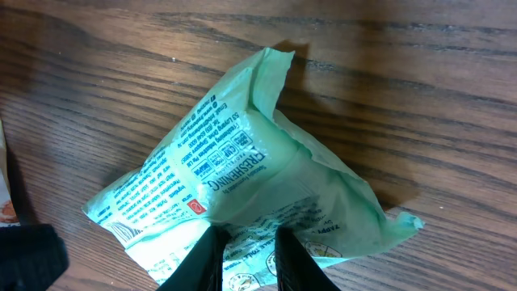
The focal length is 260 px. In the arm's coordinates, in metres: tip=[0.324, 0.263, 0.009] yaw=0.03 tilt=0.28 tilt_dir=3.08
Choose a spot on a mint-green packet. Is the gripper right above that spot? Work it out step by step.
Mint-green packet: pixel (239, 173)
Going straight down, the gripper lands at: (255, 240)
Gap right in the image ≈ -0.002 m
Gap up in the image ≈ 0.034 m
Image right, in the arm's axes = (cos(yaw), sin(yaw)) = (cos(0.03), sin(0.03)) = (1.000, 0.030)
Image up, in the arm's axes = (-sin(yaw), cos(yaw)) = (-0.030, 1.000)
Move = gap right · image right + gap up · image up = -0.002 · (1.000, 0.030) + 0.034 · (-0.030, 1.000) = (-0.003, 0.034) m
New position = tip + move = (0.324, 0.263) + (-0.003, 0.034) = (0.321, 0.297) m
Distance to move = √((-0.003)² + 0.034²) = 0.034 m
Lined up (within 0.02 m)? 0.034 ≥ 0.02, so no
